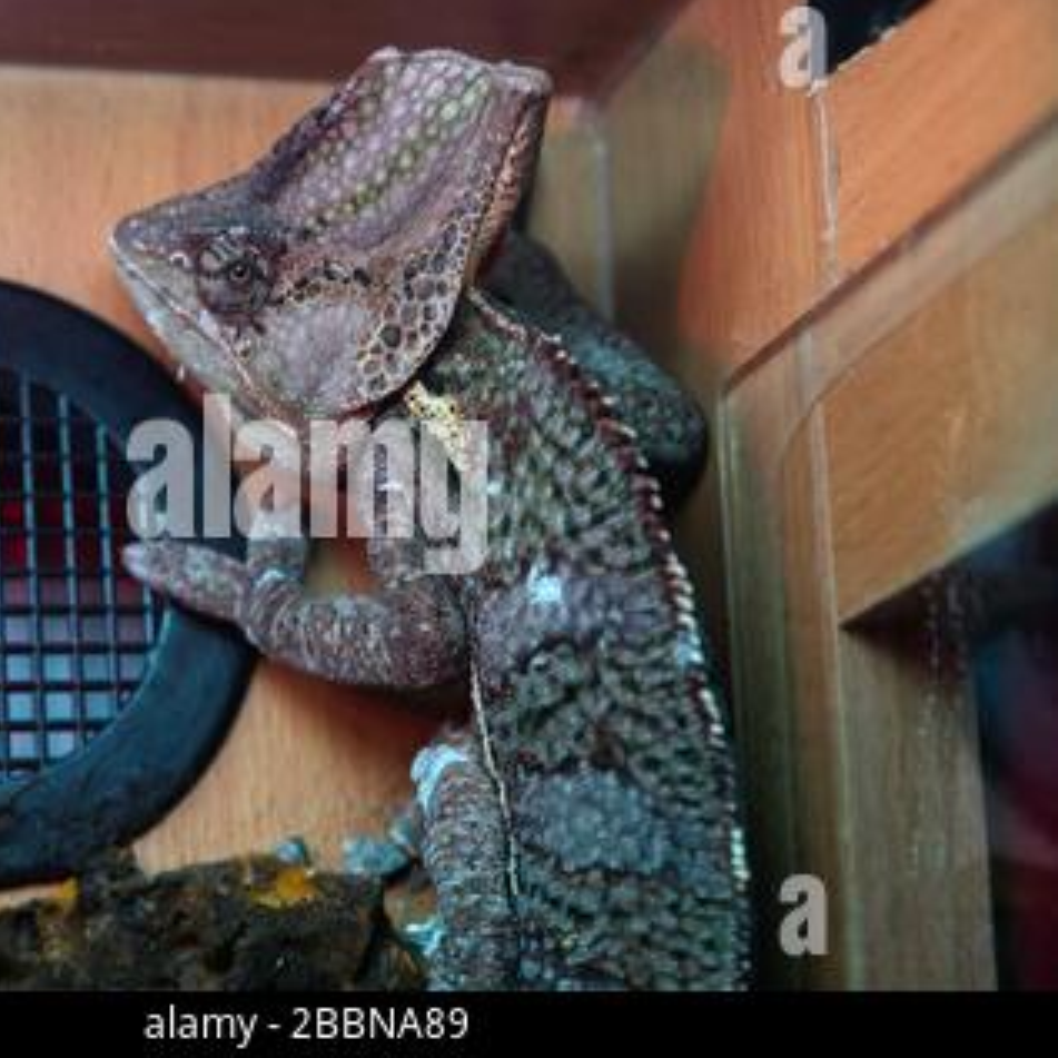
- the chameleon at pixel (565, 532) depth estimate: 40.0 centimetres
